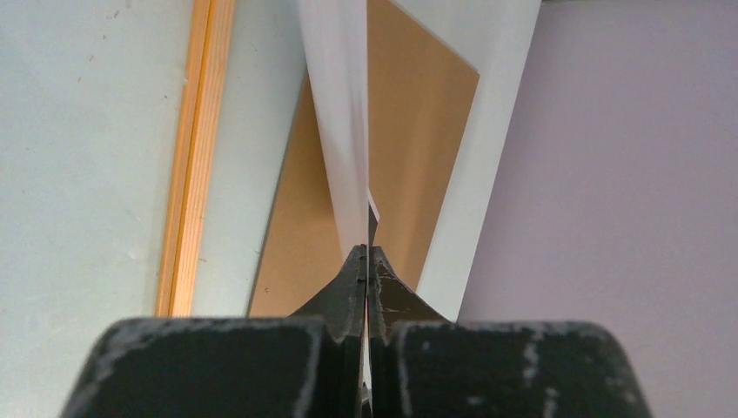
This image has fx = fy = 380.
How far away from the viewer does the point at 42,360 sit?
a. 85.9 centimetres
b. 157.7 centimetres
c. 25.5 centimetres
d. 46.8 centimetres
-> c
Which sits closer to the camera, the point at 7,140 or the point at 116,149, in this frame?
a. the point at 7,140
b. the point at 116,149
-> a
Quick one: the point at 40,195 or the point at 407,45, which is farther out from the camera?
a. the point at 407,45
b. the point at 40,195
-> a
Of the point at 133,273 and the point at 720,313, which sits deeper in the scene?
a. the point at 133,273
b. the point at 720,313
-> b
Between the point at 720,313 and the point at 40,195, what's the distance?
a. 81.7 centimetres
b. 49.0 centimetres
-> a
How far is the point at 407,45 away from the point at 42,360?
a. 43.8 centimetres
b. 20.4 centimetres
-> a
